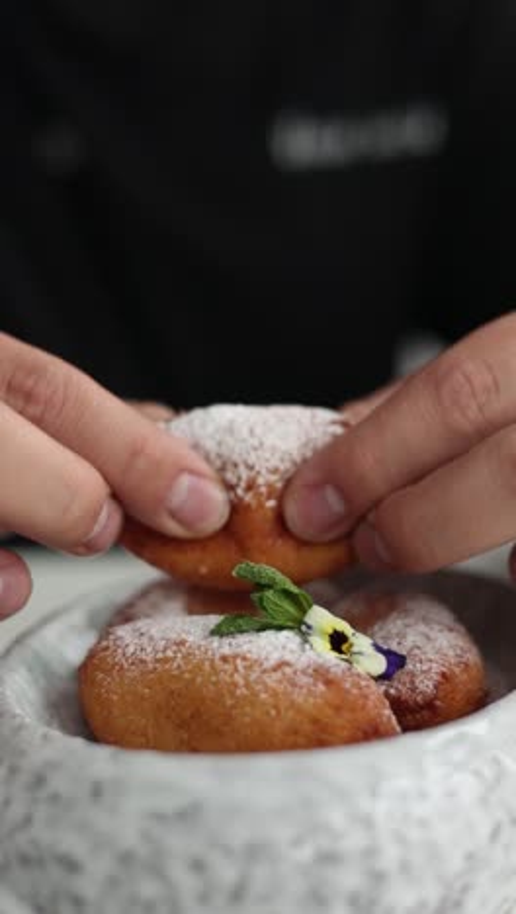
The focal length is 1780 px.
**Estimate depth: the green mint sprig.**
43 cm

